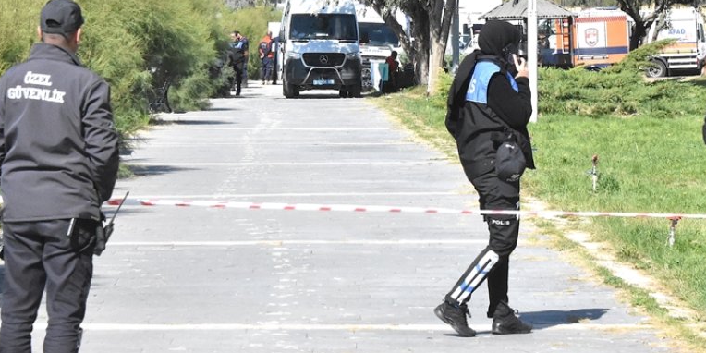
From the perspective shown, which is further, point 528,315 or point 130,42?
point 130,42

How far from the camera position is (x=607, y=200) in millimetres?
15186

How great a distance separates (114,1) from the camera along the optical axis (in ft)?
86.4

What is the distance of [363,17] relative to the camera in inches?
2181

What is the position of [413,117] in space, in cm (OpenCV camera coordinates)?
(125, -121, 3242)

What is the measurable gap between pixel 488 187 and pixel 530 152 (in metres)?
0.31

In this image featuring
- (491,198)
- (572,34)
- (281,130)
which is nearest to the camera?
(491,198)

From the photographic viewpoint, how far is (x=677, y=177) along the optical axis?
60.4ft

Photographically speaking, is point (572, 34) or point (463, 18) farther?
point (463, 18)

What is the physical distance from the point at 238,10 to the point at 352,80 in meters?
32.2

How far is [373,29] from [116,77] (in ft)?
120

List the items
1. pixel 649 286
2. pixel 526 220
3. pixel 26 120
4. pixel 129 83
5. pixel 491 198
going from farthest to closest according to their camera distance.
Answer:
pixel 129 83 > pixel 526 220 > pixel 649 286 > pixel 491 198 > pixel 26 120

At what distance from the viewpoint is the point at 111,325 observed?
8.97m

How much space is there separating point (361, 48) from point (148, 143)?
2880cm

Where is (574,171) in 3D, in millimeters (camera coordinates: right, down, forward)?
(2614, -60, 18594)

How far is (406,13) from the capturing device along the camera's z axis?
50.0 meters

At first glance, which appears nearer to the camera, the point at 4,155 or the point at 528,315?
the point at 4,155

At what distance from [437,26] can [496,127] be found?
36714 mm

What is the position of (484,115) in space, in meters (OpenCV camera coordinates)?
(0.73, -0.34, 8.74)

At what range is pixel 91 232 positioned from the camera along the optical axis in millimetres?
6342

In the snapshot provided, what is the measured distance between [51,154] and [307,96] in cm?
4104

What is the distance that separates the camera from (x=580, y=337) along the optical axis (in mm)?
8609

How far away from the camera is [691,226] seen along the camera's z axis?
13.3 meters
